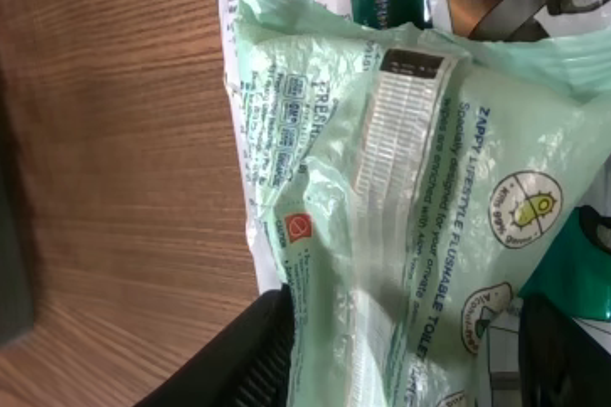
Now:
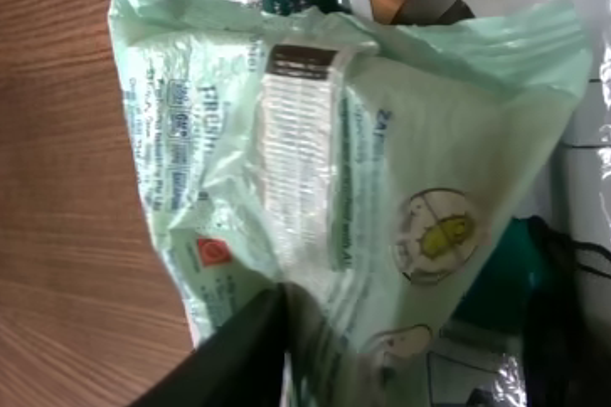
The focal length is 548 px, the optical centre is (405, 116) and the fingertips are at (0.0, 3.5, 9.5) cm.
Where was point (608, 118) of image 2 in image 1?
out of view
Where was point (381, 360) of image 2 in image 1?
[479, 313]
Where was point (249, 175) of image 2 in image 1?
[350, 156]
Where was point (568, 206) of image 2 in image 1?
out of view
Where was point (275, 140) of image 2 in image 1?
[380, 126]
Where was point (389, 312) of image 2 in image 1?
[478, 272]
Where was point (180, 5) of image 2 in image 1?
[293, 14]
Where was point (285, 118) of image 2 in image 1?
[392, 108]
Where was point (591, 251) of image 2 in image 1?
out of view
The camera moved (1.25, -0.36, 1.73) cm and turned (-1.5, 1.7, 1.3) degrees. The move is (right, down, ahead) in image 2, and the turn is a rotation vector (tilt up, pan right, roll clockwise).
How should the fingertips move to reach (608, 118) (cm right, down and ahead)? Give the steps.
In image 1: out of view, so can't triangulate
Depth ≈ 7.6 cm
Right of the camera = (x - centre x) × depth / focal length = (608 - 405) × 7.6 / 548 = 2.8 cm
Down from the camera = (y - centre y) × depth / focal length = (118 - 116) × 7.6 / 548 = 0.0 cm
Offset = (right, down, depth) - fingertips = (2.8, 0.0, 7.6) - (0.0, 3.5, 9.5) = (2.8, -3.5, -1.9) cm
Between the fingers? no
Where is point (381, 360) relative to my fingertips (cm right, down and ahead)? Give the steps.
In image 1: (479, 313)
Lens distortion: small
With the camera's turn undone = (479, 313) rotated by (1.5, -1.7, -1.3) degrees = (466, 295)
Parallax in x = 466 - 381 = 85 px
Pixels from centre = 466 - 405 = 61 px
Depth = (focal length × move right - pixels from centre × move ahead) / parallax = (548 × 1.25 - 61 × 1.73) / 85 = (685 - 105.53) / 85 = 579.47 / 85 = 6.8 cm
Right of the camera = (x - centre x) × depth / focal length = (381 - 405) × 6.8 / 548 = -0.3 cm
Down from the camera = (y - centre y) × depth / focal length = (360 - 116) × 6.8 / 548 = 3.0 cm
Offset = (right, down, depth) - fingertips = (-0.3, 3.0, 6.8) - (0.0, 3.5, 9.5) = (-0.3, -0.5, -2.7) cm
Between the fingers? maybe
